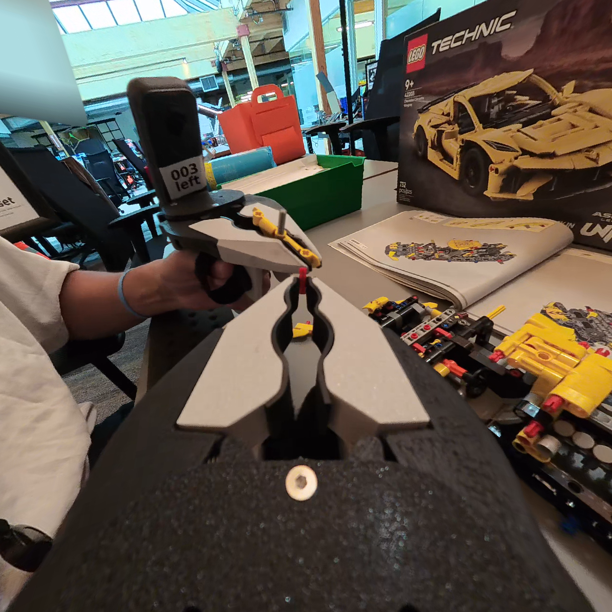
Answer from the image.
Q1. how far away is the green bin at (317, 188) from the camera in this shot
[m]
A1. 0.506m

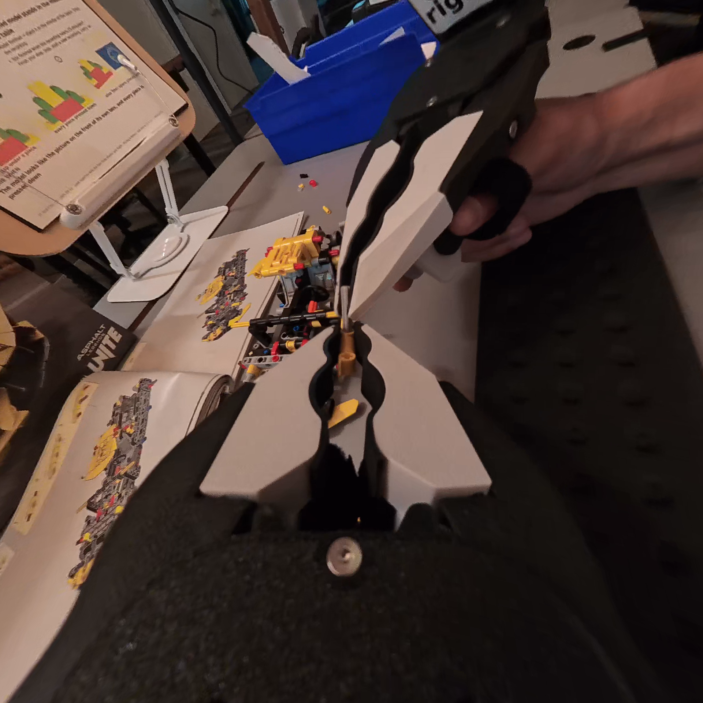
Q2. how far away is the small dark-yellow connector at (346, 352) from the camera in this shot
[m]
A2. 0.130m

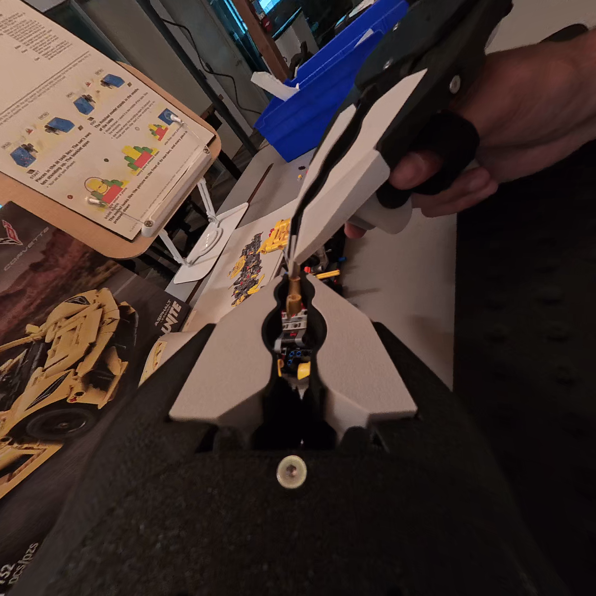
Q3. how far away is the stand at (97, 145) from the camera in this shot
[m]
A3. 0.415m

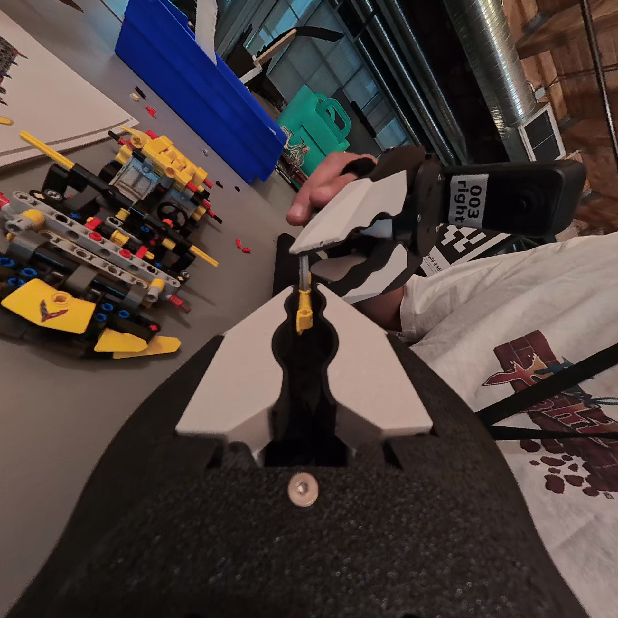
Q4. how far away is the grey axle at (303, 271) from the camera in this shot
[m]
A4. 0.135m

